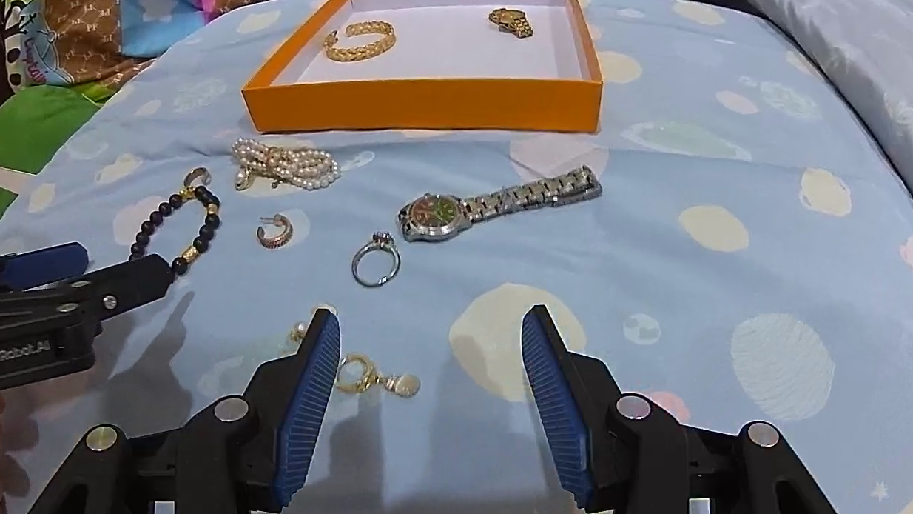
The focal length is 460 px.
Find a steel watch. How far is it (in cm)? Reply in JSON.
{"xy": [497, 204], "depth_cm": 20.4}
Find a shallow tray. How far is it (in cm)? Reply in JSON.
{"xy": [423, 113], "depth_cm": 24.8}
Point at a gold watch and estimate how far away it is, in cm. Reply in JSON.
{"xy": [511, 21], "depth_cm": 33.7}
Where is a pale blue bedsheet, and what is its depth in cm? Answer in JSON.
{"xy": [760, 244], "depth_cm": 16.7}
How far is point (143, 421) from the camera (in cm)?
14.5
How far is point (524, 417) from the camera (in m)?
0.14
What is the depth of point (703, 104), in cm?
24.6
